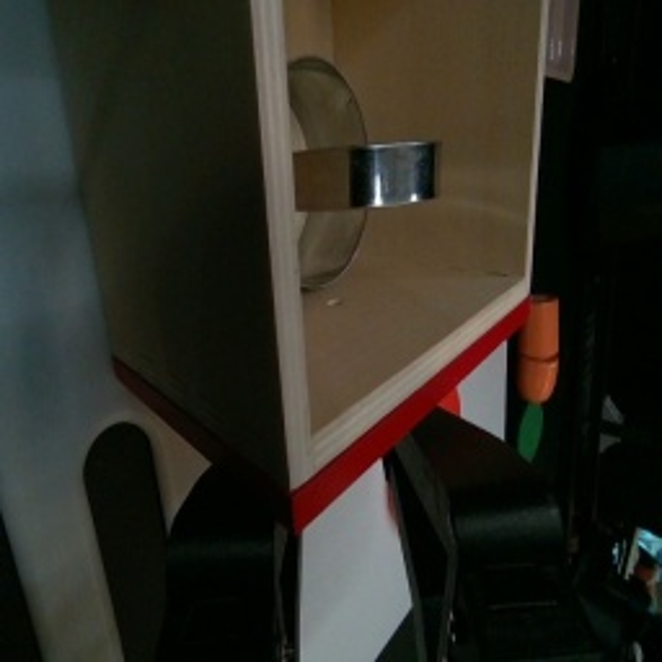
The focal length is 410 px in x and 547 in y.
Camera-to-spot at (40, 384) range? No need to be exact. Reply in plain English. That's 12 cm.
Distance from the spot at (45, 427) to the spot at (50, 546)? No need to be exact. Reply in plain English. ~3 cm
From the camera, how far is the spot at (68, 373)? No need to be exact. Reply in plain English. It's 13 cm away.
